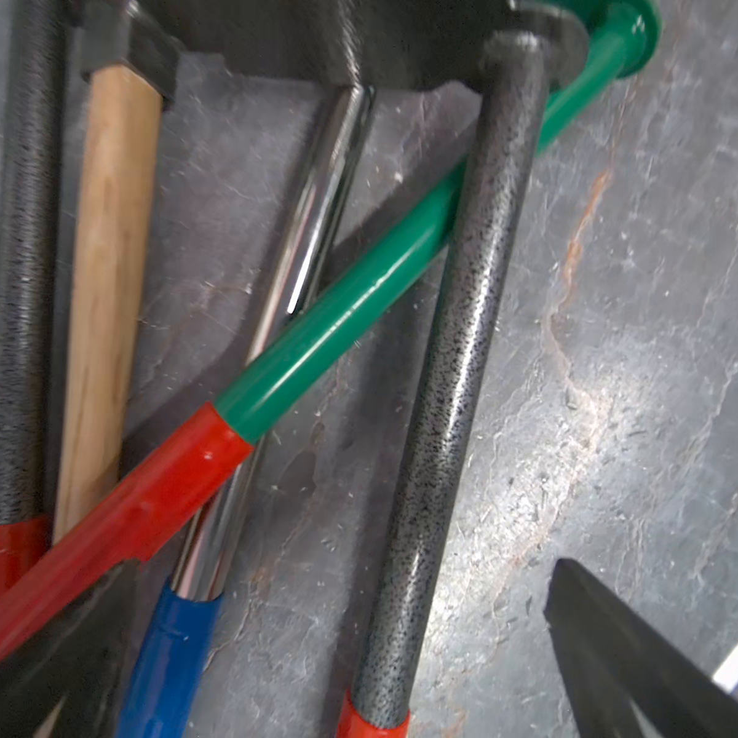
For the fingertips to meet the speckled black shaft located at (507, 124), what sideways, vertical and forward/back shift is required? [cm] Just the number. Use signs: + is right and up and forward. 5.6, 9.1, 9.6
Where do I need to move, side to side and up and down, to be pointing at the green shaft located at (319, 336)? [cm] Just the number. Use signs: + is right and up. -0.8, 2.7
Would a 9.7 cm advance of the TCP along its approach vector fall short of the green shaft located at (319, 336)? no
